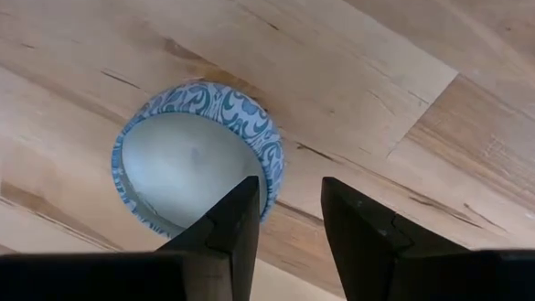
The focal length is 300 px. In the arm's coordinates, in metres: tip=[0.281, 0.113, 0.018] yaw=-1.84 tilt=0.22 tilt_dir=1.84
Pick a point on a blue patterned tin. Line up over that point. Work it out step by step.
Blue patterned tin: pixel (188, 155)
Going straight down, the gripper lands at: (302, 152)
Error right in the image ≈ -0.042 m
Error up in the image ≈ 0.009 m
Image right, in the arm's axes = (cos(yaw), sin(yaw)) = (cos(-1.84), sin(-1.84)) = (-0.266, -0.964)
Image up, in the arm's axes = (-sin(yaw), cos(yaw)) = (0.964, -0.266)
Move = error right * image right + error up * image up = -0.042 * (-0.266, -0.964) + 0.009 * (0.964, -0.266) = (0.020, 0.038) m
Target = tip + move = (0.281, 0.113) + (0.020, 0.038) = (0.301, 0.151) m
Distance to move = sqrt(0.020^2 + 0.038^2) = 0.043 m
Lined up to begin with (within 0.02 m)? 0.043 >= 0.02, so no
